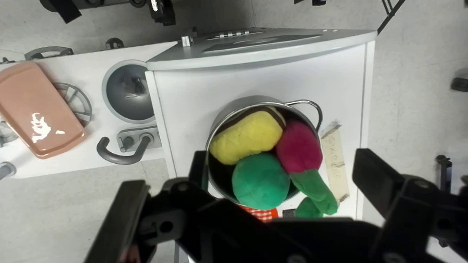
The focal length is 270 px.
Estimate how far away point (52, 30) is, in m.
1.008
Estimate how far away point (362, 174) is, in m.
0.143
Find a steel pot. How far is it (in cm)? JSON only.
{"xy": [220, 171], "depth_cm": 30.0}
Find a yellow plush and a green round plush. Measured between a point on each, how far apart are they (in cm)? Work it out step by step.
Yellow plush: at (249, 135), depth ≈ 26.6 cm
Green round plush: at (260, 178), depth ≈ 26.3 cm
Gap across the image ≈ 4.3 cm
Depth gap = 26.6 − 26.3 = 0.3 cm
Distance = √(gap across the image² + depth gap²) = √(4.3² + 0.3²) = 4.3 cm
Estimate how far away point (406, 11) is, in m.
1.046
